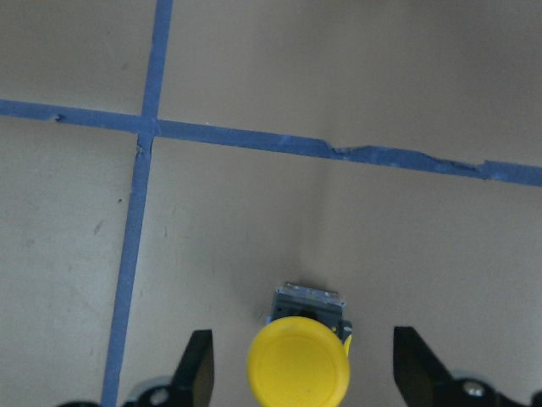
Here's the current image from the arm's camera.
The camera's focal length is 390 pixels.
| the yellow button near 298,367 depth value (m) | 0.147 |
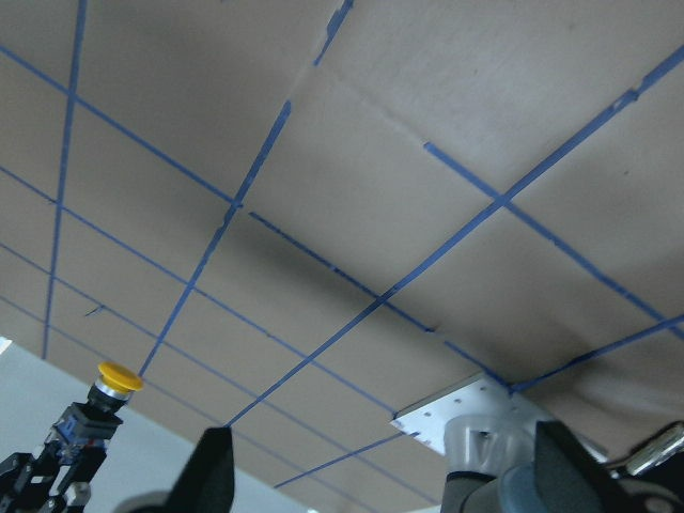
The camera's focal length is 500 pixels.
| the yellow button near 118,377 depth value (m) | 0.531 |
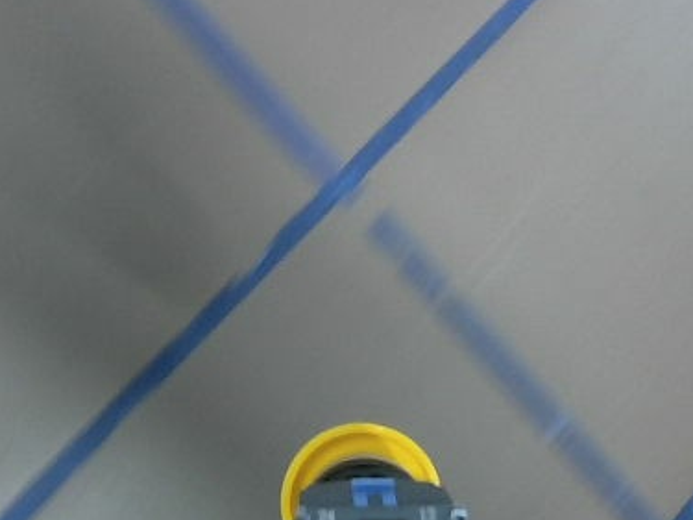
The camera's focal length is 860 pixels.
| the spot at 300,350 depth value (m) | 0.375 |
